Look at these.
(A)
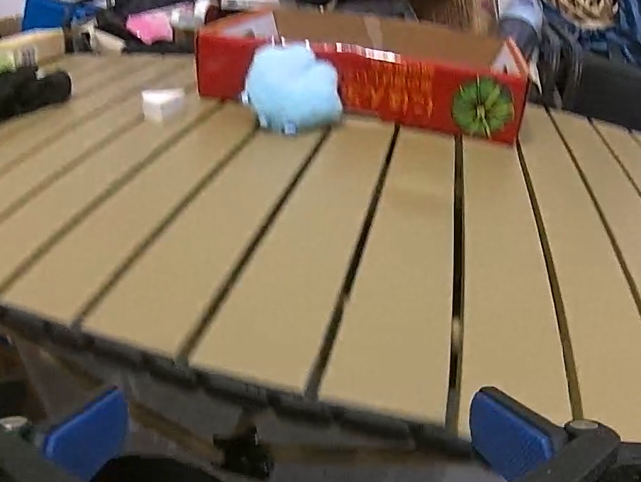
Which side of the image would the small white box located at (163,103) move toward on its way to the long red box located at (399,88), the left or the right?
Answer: Right
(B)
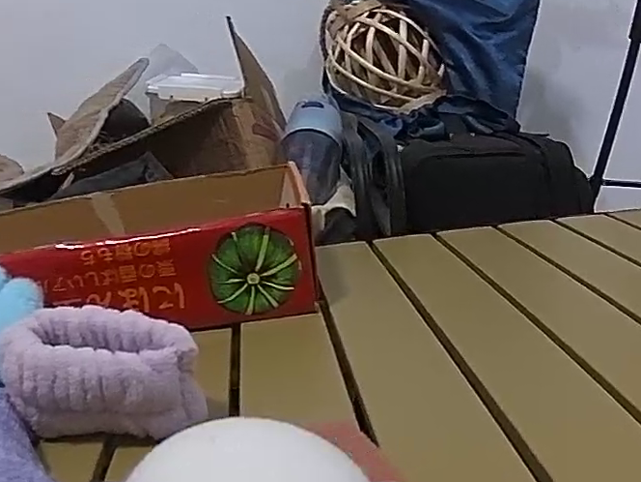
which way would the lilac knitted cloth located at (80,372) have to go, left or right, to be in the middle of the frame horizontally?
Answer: Right
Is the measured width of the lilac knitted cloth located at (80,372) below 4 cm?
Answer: No
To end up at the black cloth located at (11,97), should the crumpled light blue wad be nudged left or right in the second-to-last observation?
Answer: Left
